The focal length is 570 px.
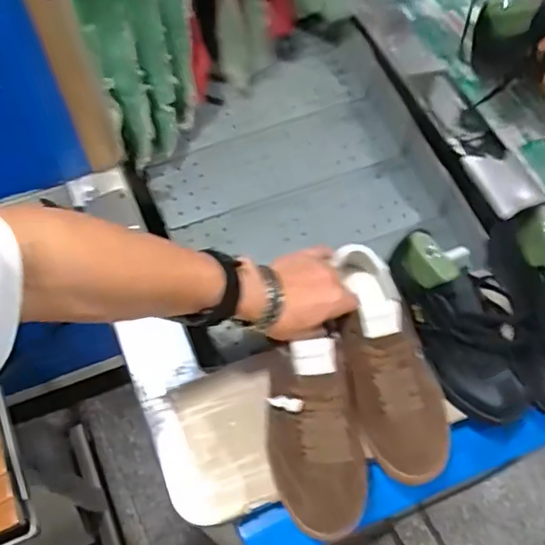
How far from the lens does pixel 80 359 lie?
1.176 m

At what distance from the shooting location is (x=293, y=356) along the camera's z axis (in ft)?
1.819

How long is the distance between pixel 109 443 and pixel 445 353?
1.025 m

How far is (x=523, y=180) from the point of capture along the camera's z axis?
0.789m

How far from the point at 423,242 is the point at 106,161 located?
443mm

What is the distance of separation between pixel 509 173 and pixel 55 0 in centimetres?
58.6

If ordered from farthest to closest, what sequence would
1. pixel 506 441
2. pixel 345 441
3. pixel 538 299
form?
pixel 506 441 > pixel 538 299 > pixel 345 441

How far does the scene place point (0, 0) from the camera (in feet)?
1.929

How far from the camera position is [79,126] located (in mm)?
753

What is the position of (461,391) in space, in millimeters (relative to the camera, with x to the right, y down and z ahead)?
(209, 134, 607)

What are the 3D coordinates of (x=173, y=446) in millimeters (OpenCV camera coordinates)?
(-108, 193, 605)

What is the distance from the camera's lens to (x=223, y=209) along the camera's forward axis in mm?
815

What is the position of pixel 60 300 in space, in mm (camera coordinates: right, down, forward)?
(-143, 21, 388)

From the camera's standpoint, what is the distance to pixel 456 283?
0.592m

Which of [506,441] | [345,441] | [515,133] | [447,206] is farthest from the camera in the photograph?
[515,133]

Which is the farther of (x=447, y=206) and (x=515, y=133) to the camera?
(x=515, y=133)

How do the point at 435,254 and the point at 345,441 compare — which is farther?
the point at 435,254

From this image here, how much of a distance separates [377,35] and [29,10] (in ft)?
1.686

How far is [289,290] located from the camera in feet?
1.748

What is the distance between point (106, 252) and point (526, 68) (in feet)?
2.199

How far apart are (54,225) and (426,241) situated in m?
0.403

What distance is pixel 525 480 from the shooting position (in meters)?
1.299

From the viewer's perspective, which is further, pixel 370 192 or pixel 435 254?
pixel 370 192
